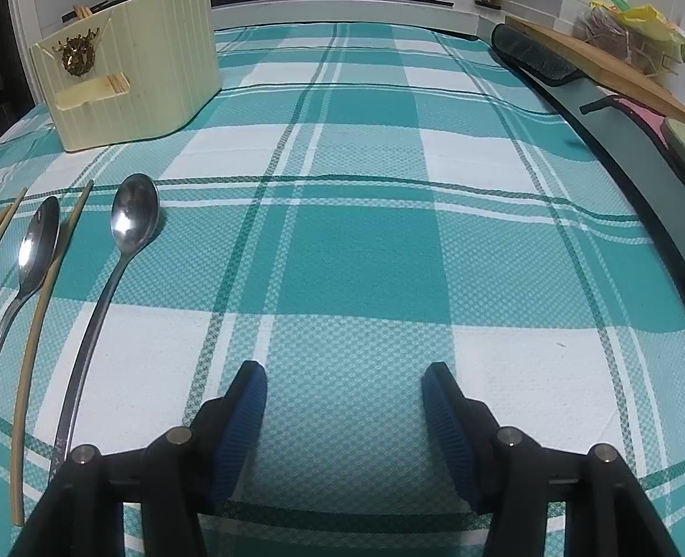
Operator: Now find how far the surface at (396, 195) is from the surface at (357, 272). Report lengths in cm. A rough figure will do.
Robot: 6 centimeters
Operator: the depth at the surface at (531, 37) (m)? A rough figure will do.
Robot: 0.33 meters
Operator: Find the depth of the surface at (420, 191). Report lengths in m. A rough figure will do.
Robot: 0.19 meters
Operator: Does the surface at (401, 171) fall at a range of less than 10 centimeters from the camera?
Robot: no
